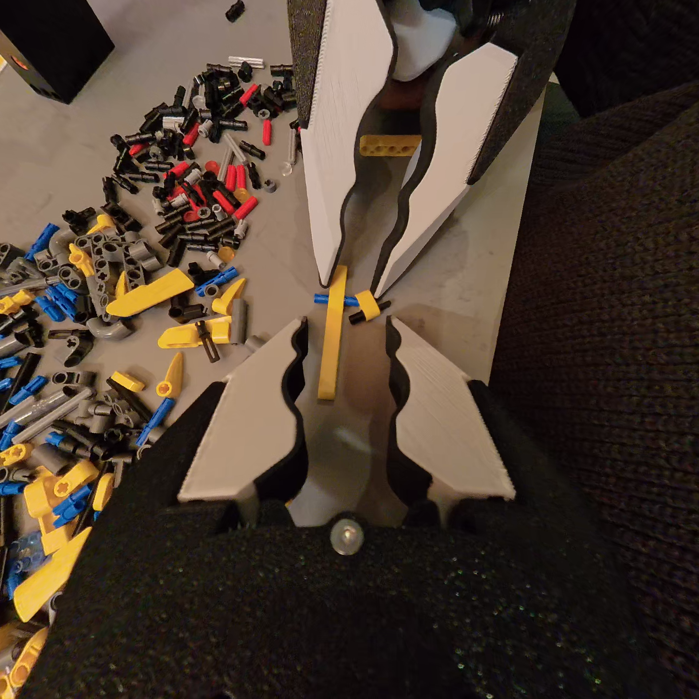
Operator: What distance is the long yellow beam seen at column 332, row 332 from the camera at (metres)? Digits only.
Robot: 0.151
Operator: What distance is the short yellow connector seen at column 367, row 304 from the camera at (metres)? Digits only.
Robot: 0.152
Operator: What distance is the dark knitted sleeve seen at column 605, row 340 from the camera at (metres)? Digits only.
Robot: 0.114
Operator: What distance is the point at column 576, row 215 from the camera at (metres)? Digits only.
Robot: 0.147
